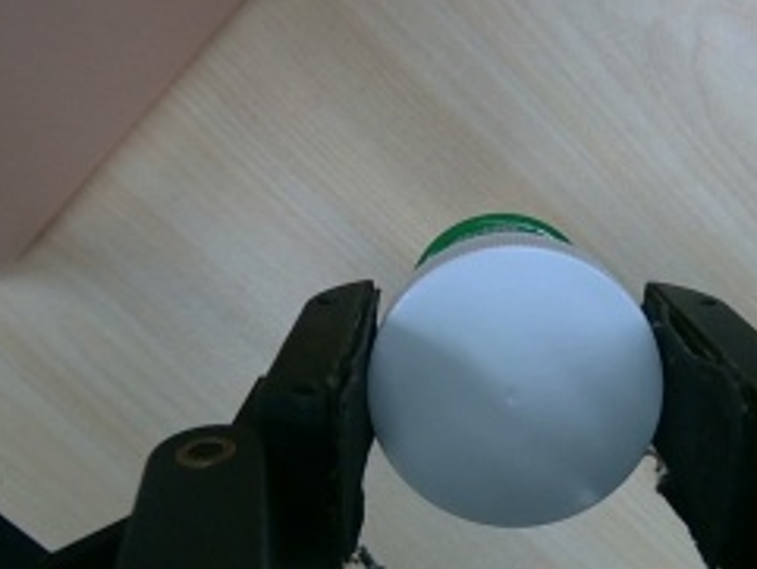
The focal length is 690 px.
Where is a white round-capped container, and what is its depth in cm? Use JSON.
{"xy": [513, 388], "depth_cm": 8.2}
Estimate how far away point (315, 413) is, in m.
0.070
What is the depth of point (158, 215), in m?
0.200
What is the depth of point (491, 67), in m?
0.196
